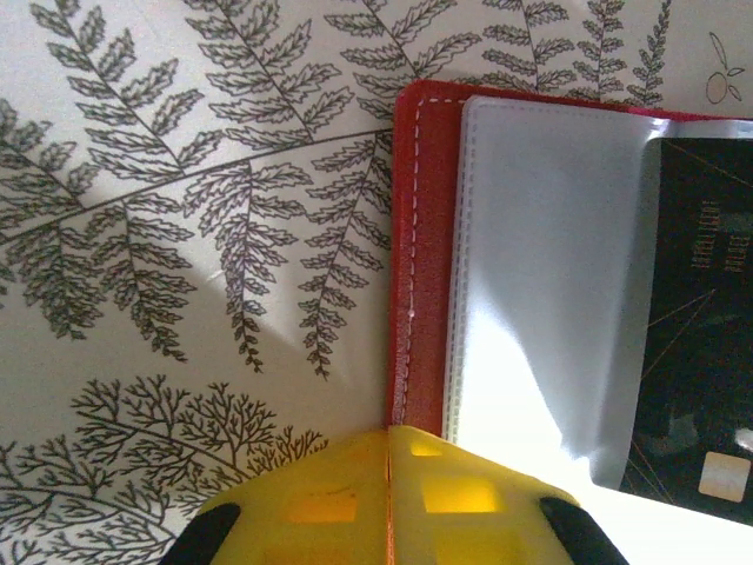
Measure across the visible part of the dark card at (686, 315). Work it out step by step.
Actual span ≈ 9.0 cm
Endpoints: (686, 137), (686, 507)
Span in the image = 507 - 137 = 370 px
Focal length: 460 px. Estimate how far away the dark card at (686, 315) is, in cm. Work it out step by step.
Depth = focal length · actual span / span in the image = 460 · 9.0 / 370 = 11.2 cm
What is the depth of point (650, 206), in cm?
10.4
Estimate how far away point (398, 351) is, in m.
0.089
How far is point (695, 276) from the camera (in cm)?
10.3
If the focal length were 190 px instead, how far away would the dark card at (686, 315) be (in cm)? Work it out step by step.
Depth = focal length · actual span / span in the image = 190 · 9.0 / 370 = 4.6 cm
